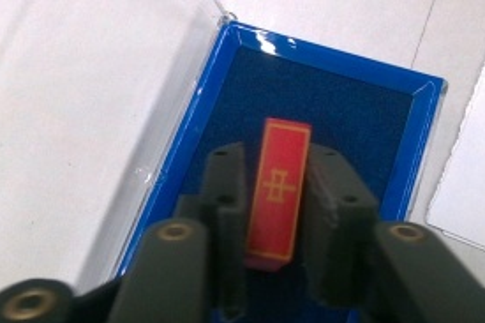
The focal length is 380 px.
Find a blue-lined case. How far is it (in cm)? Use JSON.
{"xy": [387, 124], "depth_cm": 13.2}
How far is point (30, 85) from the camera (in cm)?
16.2
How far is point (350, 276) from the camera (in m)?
0.087
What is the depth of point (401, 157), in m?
0.128
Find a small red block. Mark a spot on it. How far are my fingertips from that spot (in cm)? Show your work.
Where the fingertips would meet: at (262, 195), depth ~ 10.8 cm
Small red block: at (277, 189), depth ~ 10.2 cm
Ahead = object depth - fingertip depth = 10.2 - 10.8 = -0.6 cm
Right of the fingertips ~ 0.4 cm
Down from the fingertips ~ -0.1 cm
Straight-line distance = sqrt(ahead**2 + right**2 + down**2) = sqrt((-0.6)**2 + 0.4**2 + (-0.1)**2) = 0.7 cm
